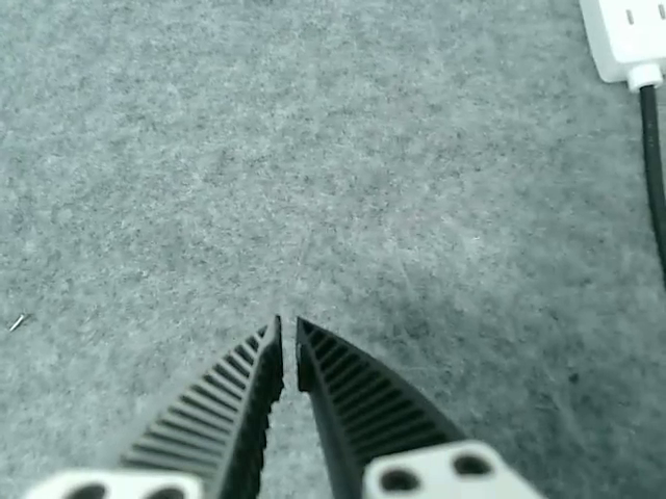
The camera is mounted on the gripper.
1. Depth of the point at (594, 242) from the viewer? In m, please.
0.153 m.
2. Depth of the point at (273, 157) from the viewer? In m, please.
0.172 m.
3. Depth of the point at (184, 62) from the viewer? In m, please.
0.191 m.
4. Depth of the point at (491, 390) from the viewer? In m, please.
0.147 m.
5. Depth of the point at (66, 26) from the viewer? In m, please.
0.197 m.
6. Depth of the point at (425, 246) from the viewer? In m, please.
0.156 m.
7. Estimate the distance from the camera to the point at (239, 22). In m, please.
0.193 m.
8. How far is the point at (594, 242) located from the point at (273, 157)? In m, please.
0.112 m.
